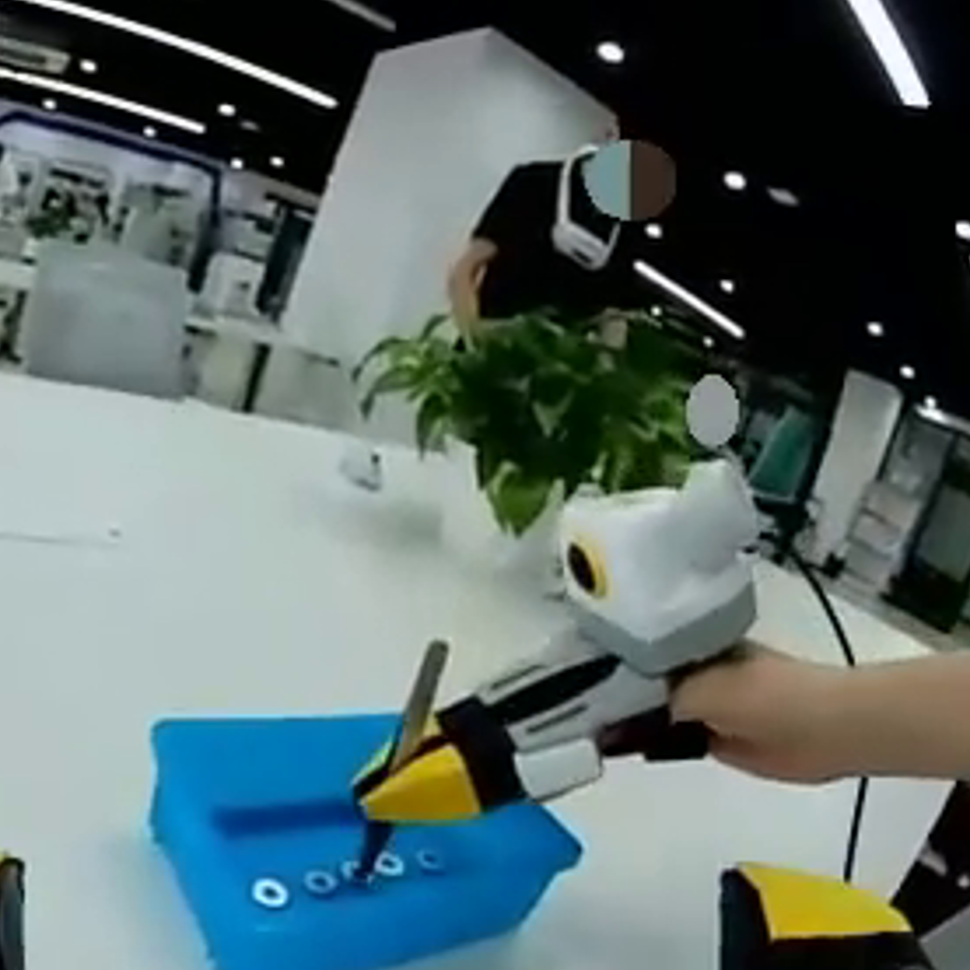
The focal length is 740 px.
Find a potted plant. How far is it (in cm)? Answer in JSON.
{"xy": [562, 407], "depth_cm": 71.9}
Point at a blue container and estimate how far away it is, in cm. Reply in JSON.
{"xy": [250, 793], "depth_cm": 32.8}
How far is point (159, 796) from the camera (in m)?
0.28
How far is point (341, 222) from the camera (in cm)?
343.9
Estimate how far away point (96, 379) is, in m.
1.68
